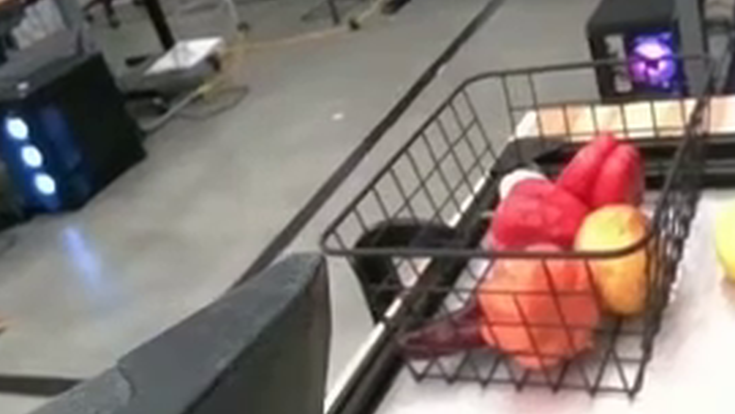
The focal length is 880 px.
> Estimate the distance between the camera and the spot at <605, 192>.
Approx. 0.66 m
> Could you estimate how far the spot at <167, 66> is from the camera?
Approx. 4.11 m
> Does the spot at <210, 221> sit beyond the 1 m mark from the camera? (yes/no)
Yes
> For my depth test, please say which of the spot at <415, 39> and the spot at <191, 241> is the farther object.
The spot at <415, 39>
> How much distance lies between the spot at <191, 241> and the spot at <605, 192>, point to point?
Approx. 2.29 m
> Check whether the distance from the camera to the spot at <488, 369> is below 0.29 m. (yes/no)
No
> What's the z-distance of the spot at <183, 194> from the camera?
Approx. 3.17 m
